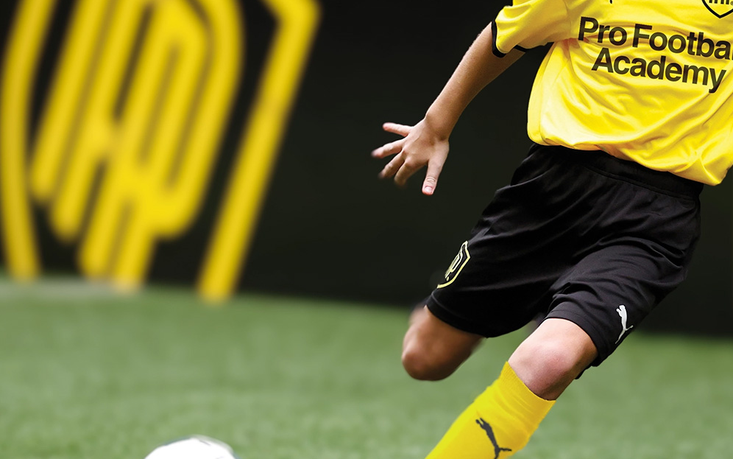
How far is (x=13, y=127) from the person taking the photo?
1859 centimetres

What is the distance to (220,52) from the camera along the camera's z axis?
1705 centimetres

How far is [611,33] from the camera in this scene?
705 centimetres

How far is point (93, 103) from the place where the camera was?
58.4 ft

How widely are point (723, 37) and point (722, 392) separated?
541 centimetres

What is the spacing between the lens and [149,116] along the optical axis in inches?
686

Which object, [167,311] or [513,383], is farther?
[167,311]

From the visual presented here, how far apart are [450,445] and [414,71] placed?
9067 mm

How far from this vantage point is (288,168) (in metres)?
16.8

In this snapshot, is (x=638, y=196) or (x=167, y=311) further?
(x=167, y=311)

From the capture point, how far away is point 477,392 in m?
12.0

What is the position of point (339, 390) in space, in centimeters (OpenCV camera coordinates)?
(-10, 59, 1209)

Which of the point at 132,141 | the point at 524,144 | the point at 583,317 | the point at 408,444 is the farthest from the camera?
the point at 132,141

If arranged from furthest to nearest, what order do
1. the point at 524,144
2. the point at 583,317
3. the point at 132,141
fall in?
the point at 132,141 → the point at 524,144 → the point at 583,317

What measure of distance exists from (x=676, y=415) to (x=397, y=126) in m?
4.55

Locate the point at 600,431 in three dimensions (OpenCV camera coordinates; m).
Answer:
(0.77, 0.66, 10.83)

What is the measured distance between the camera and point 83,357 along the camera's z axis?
1333 cm

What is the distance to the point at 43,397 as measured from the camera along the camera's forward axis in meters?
11.7

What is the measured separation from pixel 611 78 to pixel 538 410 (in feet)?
2.47

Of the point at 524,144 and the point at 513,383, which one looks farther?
the point at 524,144

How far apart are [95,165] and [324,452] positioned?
8094 millimetres

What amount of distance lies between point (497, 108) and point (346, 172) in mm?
1393

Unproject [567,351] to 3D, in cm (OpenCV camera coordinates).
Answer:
(40, 24, 667)
